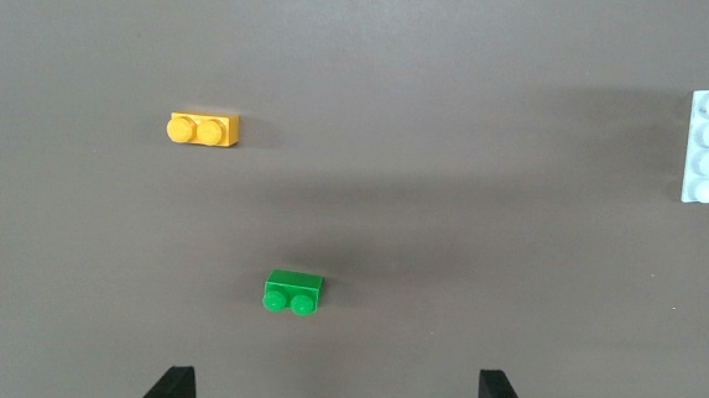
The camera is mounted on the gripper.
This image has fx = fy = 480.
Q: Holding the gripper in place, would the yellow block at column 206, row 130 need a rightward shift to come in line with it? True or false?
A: True
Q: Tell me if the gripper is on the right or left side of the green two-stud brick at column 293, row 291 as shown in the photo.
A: Right
